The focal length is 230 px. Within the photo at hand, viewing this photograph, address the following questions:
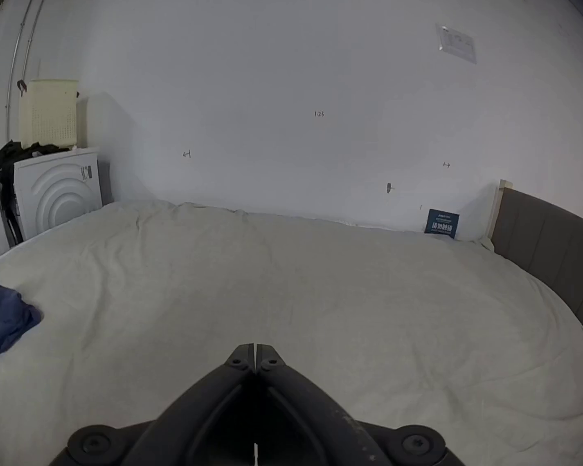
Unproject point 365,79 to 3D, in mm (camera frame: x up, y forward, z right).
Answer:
(665, 846, 340)

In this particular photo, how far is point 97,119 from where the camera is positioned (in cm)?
104.4

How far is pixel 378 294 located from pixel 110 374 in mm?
521

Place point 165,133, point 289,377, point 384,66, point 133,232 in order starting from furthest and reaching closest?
point 165,133
point 384,66
point 133,232
point 289,377

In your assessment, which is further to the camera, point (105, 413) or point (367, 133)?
point (367, 133)

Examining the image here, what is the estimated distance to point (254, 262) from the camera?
574mm

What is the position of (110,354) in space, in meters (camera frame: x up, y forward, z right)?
(-0.182, 0.241, -0.266)

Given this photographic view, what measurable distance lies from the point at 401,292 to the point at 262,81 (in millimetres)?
989

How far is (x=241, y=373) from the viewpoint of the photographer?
0.252 ft

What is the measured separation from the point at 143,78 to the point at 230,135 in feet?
2.21

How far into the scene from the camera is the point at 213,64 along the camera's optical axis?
89.4 centimetres

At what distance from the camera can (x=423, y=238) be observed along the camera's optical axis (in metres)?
0.89

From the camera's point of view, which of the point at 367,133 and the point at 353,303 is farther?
the point at 367,133

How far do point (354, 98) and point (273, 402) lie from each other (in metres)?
1.08

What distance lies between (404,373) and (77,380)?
0.48 metres

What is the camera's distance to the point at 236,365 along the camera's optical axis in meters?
0.08

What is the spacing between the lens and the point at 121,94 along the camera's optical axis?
97.8 cm

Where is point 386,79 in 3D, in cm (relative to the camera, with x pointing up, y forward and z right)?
(66.8, 83.2, 43.4)

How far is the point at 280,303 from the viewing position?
429mm

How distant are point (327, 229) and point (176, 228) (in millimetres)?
552

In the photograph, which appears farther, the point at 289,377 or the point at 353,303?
the point at 353,303

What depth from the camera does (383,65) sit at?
31.92 inches

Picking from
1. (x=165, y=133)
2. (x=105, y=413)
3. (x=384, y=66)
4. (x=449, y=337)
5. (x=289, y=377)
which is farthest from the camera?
(x=165, y=133)
